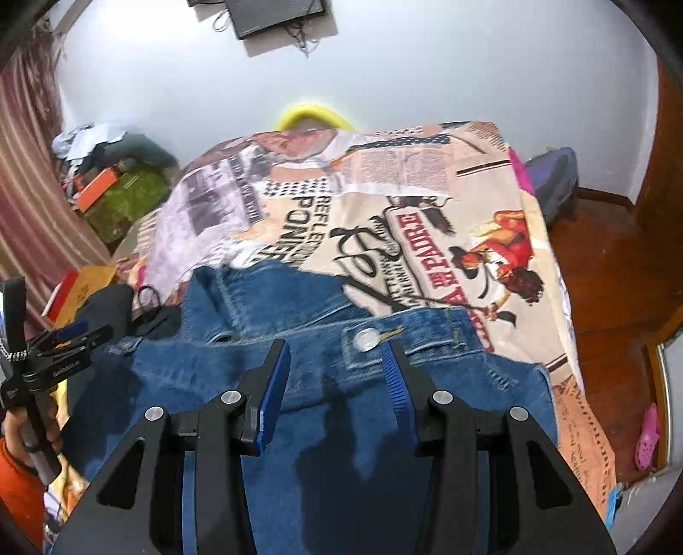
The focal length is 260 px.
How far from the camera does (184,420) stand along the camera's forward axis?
6.6cm

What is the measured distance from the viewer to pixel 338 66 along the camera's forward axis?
83.0 cm

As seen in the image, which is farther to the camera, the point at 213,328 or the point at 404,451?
the point at 213,328

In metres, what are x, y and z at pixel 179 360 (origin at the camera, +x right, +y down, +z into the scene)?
(-0.132, 0.066, 0.193)

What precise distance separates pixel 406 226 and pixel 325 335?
0.259m

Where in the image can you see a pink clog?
[646, 435]

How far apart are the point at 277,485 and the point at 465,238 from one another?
0.372m

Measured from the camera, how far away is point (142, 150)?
103.3 centimetres

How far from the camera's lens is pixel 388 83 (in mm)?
866

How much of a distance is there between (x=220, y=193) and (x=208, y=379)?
1.258ft

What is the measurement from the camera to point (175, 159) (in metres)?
1.247

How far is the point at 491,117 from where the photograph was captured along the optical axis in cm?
86.3

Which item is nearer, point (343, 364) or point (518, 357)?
point (343, 364)

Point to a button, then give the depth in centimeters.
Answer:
(366,340), 16.9 centimeters

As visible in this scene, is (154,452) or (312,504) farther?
(312,504)

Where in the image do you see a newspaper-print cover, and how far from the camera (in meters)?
(384, 213), 0.389 meters

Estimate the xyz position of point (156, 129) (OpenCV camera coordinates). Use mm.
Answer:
(-1019, -890, 1074)

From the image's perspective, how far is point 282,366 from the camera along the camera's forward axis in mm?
101

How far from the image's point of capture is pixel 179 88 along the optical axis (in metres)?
0.897

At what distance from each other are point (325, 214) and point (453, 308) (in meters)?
0.284
